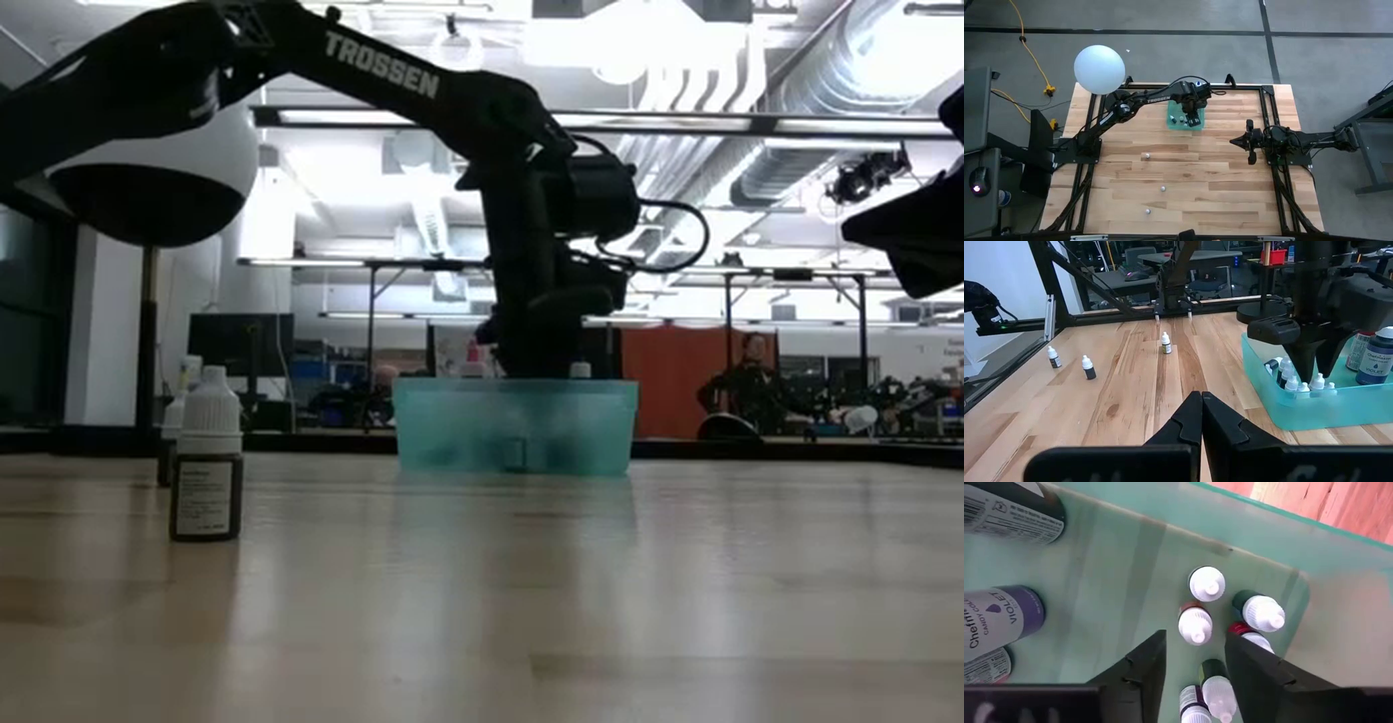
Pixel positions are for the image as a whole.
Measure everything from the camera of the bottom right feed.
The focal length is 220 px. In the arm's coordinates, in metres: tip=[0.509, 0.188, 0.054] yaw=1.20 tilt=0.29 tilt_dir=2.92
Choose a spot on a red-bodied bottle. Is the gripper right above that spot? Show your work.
Red-bodied bottle: at (1194, 624)
Going straight down, the gripper lands at: (1200, 642)
Error right in the image: about -0.003 m
Error up in the image: about 0.010 m
Image right, in the arm's axes = (cos(yaw), sin(yaw)) = (cos(1.20), sin(1.20)) = (0.362, 0.932)
Image up, in the arm's axes = (-sin(yaw), cos(yaw)) = (-0.932, 0.362)
Move = error right * image right + error up * image up = -0.003 * (0.362, 0.932) + 0.010 * (-0.932, 0.362) = (-0.010, 0.001) m
Target = tip + move = (0.509, 0.188) + (-0.010, 0.001) = (0.499, 0.189) m
Length of the move = sqrt((-0.010)^2 + 0.001^2) = 0.010 m
Lined up (within 0.02 m)? 0.010 < 0.02, so yes
